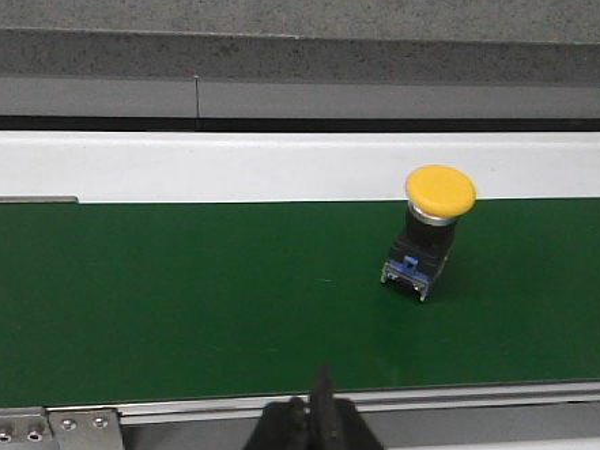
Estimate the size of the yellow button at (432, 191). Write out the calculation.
Actual size ≈ 3.6 cm
Endpoints: (407, 191), (475, 191)
Size in pixels = 475 - 407 = 68 px
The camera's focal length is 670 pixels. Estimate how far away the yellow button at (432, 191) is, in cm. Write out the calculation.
Depth = focal length × actual size / size in pixels = 670 × 3.6 / 68 = 35.5 cm
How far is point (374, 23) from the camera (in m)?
0.556
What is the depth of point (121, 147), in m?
0.571
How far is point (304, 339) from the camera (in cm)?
37.8
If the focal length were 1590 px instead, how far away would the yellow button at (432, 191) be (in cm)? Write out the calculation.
Depth = focal length × actual size / size in pixels = 1590 × 3.6 / 68 = 84.2 cm
